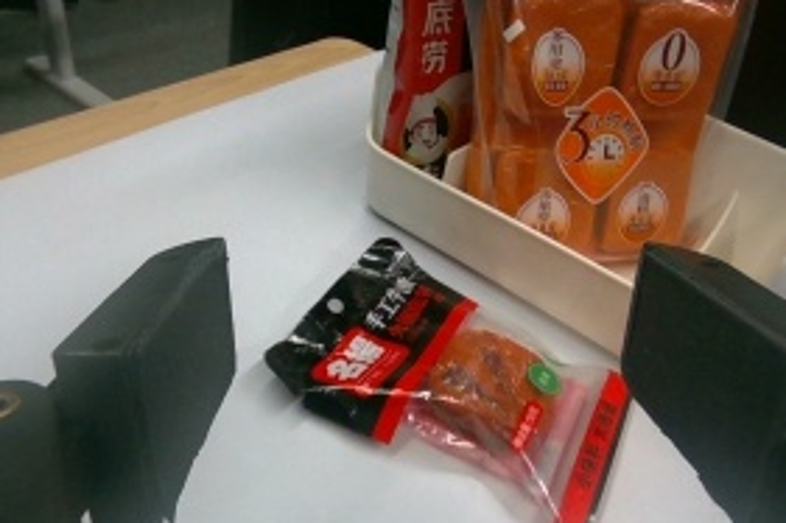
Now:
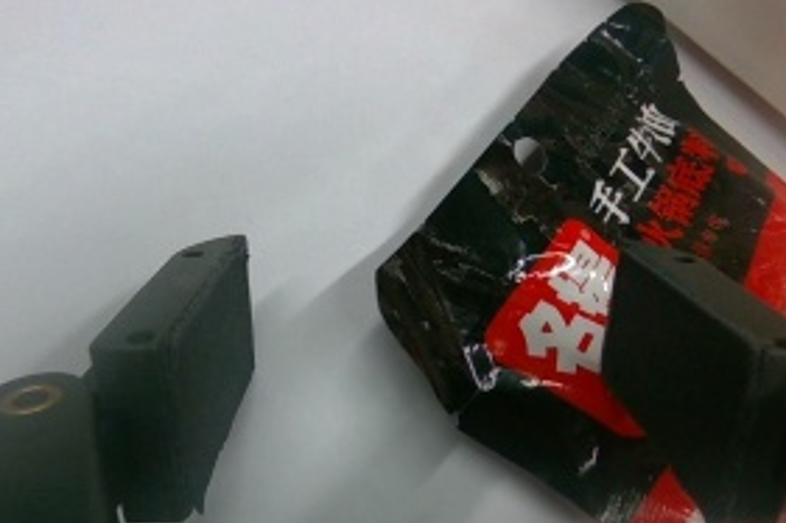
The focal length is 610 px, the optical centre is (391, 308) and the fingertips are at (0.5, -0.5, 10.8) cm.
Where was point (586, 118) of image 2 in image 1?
[366, 287]
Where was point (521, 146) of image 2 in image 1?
[331, 302]
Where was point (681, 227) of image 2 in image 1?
[408, 326]
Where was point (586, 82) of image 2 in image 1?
[365, 273]
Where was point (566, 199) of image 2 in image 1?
[352, 320]
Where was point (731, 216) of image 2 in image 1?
[433, 319]
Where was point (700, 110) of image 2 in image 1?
[429, 276]
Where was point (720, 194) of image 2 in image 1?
[429, 311]
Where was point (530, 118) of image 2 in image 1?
[337, 290]
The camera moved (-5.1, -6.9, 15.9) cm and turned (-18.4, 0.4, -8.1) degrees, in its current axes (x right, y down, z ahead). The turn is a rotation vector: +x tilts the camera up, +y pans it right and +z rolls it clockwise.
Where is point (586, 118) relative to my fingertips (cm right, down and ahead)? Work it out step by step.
In image 1: (366, 287)
Lens distortion: small
Without the rotation = (366, 287) rotated by (18.4, -0.4, 8.1) degrees = (378, 78)
Parallax in x = 378 - 586 = -208 px
Pixels from centre = 378 - 391 = -13 px
Depth = (focal length · move right - pixels from centre · move ahead) / parallax = (610 · (-5.1) - (-13) · 15.9) / (-208) = (-3111 - (-206.7)) / (-208) = -2904.3 / (-208) = 14.0 cm
Right of the camera = (x - centre x) · depth / focal length = (586 - 391) · 14.0 / 610 = 4.5 cm
Down from the camera = (y - centre y) · depth / focal length = (118 - 308) · 14.0 / 610 = -4.4 cm
Offset = (right, down, depth) - fingertips = (4.5, -4.4, 14.0) - (0.5, -0.5, 10.8) = (4.0, -3.9, 3.2) cm
Between the fingers? no
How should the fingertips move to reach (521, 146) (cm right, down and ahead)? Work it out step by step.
In image 1: (331, 302)
Lens distortion: small
Without the rotation = (331, 302) rotated by (18.4, -0.4, 8.1) degrees = (339, 89)
Parallax in x = 339 - 521 = -182 px
Pixels from centre = 339 - 391 = -52 px
Depth = (focal length · move right - pixels from centre · move ahead) / parallax = (610 · (-5.1) - (-52) · 15.9) / (-182) = (-3111 - (-826.8)) / (-182) = -2284.2 / (-182) = 12.6 cm
Right of the camera = (x - centre x) · depth / focal length = (521 - 391) · 12.6 / 610 = 2.7 cm
Down from the camera = (y - centre y) · depth / focal length = (146 - 308) · 12.6 / 610 = -3.3 cm
Offset = (right, down, depth) - fingertips = (2.7, -3.3, 12.6) - (0.5, -0.5, 10.8) = (2.2, -2.8, 1.8) cm
Between the fingers? no
